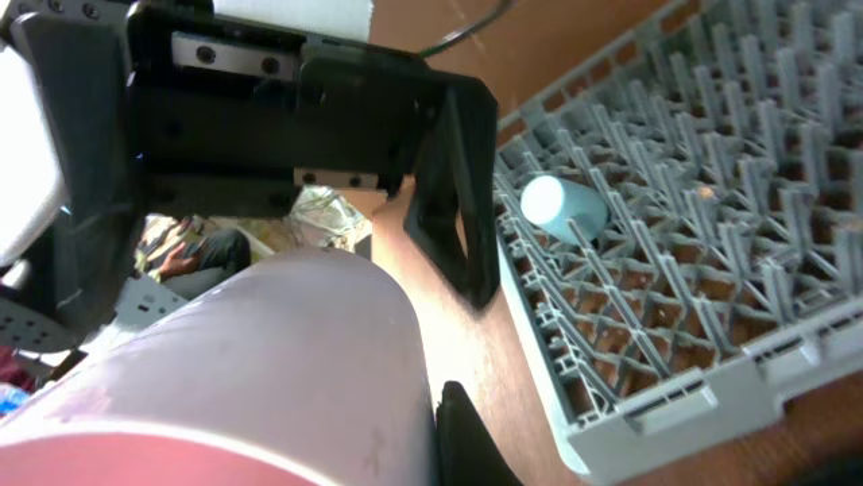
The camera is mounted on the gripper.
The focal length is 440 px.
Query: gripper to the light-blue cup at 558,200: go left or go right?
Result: Right
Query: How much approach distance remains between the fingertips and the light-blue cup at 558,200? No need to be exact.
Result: 0.40 m
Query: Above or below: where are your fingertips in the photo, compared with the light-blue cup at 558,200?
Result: Below
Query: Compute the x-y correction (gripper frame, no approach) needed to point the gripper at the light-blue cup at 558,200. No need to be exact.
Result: Right by 0.15 m / down by 0.09 m
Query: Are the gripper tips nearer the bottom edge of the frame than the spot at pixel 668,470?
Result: No
